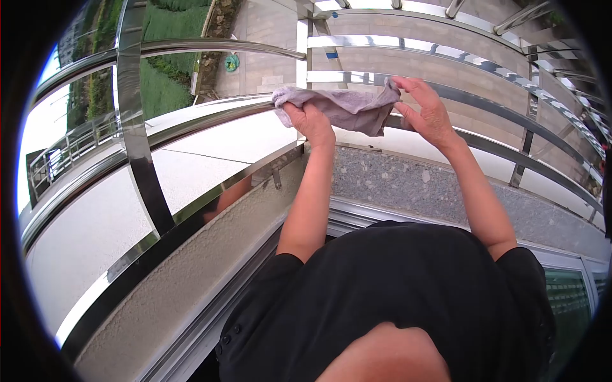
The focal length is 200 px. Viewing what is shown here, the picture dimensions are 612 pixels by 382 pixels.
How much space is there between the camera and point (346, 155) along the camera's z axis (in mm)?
465

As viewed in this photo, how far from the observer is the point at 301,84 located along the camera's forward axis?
1.429 ft

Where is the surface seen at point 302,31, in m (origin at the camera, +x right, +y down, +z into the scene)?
(-0.040, -0.403, 0.365)

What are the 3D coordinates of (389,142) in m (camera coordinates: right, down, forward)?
(0.244, -0.173, 0.628)

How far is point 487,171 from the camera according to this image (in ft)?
1.598

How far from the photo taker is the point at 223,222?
0.292 m

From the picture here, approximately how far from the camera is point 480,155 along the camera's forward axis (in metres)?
0.468

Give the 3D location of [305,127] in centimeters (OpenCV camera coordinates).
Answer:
(-2.4, -11.8, 34.2)

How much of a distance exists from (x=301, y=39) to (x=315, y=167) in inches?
13.41

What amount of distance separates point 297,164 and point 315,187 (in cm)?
14.9

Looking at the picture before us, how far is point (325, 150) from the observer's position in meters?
0.353

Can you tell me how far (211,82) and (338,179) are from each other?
974.7cm

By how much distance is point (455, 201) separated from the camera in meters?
0.393

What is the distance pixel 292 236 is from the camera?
0.344m

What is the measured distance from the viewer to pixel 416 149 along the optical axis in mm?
575
